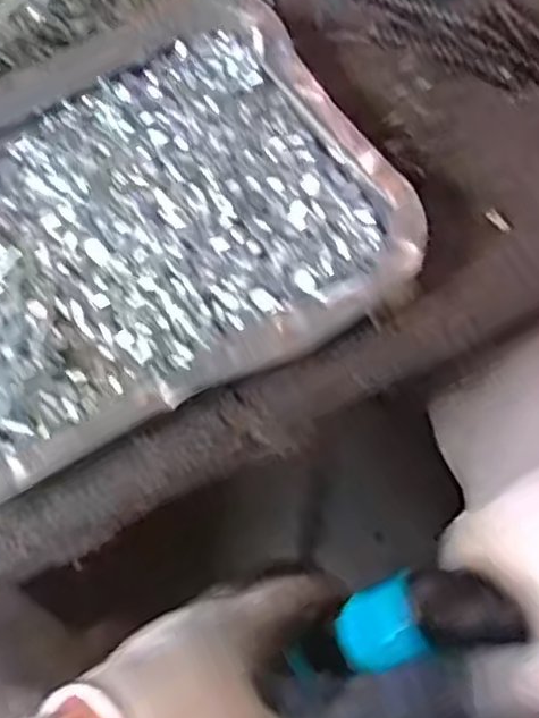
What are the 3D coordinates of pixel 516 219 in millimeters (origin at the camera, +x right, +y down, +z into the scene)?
(112, -65, 380)

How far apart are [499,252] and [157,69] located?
18.7cm

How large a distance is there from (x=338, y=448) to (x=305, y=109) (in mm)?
566

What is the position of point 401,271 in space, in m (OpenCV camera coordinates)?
(0.054, -0.037, 0.344)

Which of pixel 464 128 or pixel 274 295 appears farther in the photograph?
pixel 464 128

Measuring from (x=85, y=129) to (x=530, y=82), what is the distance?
223mm

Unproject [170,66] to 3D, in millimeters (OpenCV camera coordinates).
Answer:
(-49, -148, 395)

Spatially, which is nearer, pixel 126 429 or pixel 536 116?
pixel 126 429

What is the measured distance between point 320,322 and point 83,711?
0.593 ft

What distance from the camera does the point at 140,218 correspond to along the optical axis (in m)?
0.366

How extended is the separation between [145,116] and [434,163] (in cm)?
14.1

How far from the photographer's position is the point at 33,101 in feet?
1.287

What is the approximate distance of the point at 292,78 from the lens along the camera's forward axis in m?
0.378

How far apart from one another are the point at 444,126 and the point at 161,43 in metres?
0.148

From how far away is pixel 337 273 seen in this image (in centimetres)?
34.7

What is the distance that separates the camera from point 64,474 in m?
0.331

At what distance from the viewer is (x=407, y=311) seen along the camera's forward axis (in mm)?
359

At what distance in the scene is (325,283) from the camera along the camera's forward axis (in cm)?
34.5

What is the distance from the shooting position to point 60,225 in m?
0.369

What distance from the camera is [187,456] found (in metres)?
0.347
